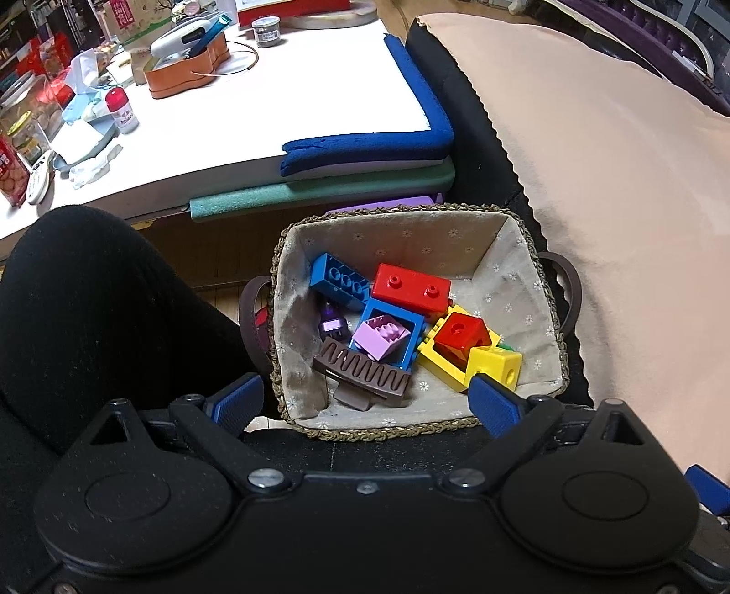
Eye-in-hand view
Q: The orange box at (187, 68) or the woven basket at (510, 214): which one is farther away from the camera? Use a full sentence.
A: Ranking the orange box at (187, 68) and the woven basket at (510, 214) by depth, the farther comes out as the orange box.
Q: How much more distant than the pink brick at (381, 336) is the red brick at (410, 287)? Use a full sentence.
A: The depth gap between the pink brick at (381, 336) and the farther red brick at (410, 287) is 4.1 cm.
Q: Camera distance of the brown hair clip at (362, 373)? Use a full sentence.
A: The camera sees the brown hair clip at (362, 373) at a depth of 27.3 cm.
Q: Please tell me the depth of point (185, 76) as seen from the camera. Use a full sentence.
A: As far as I can tell, point (185, 76) is 41.5 cm from the camera.
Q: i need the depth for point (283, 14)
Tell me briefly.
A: In camera coordinates, point (283, 14) has a depth of 50.5 cm.
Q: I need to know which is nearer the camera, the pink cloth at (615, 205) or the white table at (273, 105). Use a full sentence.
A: Out of the pink cloth at (615, 205) and the white table at (273, 105), closest to the camera is the pink cloth.
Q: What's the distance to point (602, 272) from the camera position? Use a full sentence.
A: The estimated depth of point (602, 272) from the camera is 23.0 cm.
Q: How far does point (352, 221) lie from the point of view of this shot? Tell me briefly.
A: Measured from the camera, point (352, 221) is 28.9 cm away.
